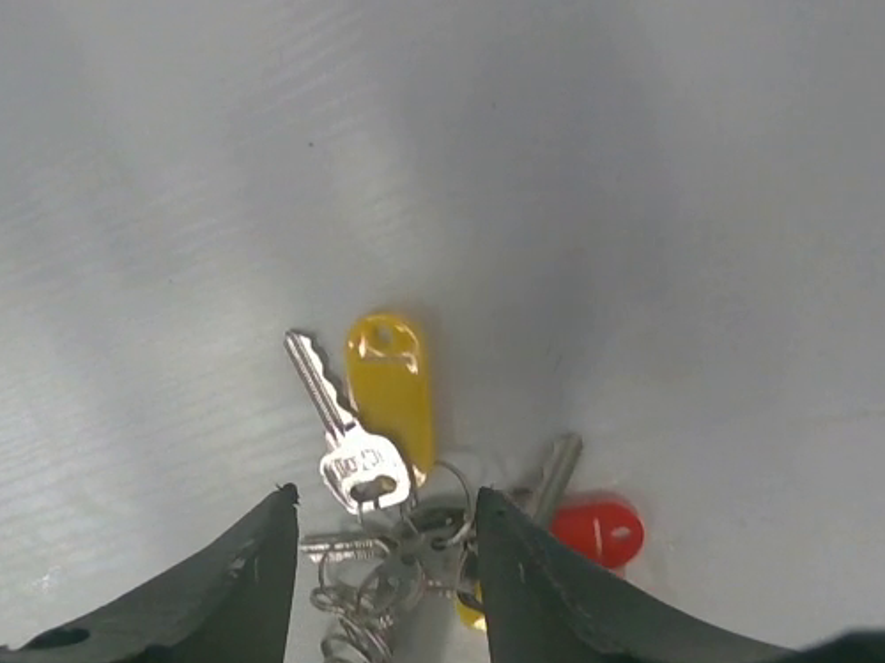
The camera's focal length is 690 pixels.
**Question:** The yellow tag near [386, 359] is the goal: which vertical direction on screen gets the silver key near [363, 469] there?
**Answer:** up

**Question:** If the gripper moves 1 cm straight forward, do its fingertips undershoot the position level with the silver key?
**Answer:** Yes.

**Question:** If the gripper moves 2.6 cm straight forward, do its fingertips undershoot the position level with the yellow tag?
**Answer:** Yes.

